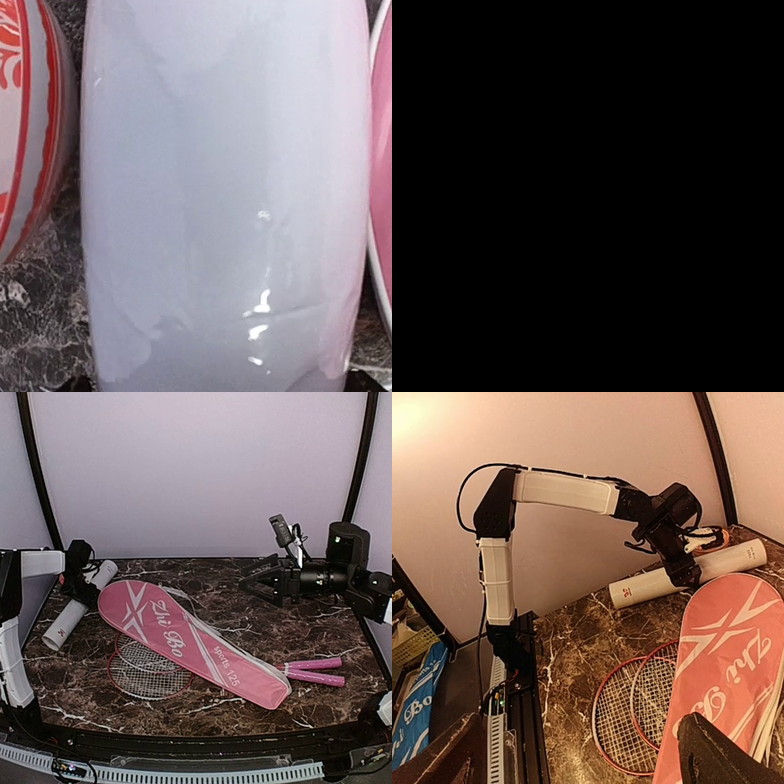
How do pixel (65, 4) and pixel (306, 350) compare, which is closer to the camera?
pixel (306, 350)
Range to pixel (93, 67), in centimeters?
~6.5 centimetres
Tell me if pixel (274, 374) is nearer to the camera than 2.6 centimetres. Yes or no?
no
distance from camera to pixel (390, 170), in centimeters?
~7.9 centimetres
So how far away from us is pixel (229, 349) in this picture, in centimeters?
~6.0 centimetres
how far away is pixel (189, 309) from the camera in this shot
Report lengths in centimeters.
~6.0 centimetres
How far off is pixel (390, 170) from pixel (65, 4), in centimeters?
~14.4 centimetres
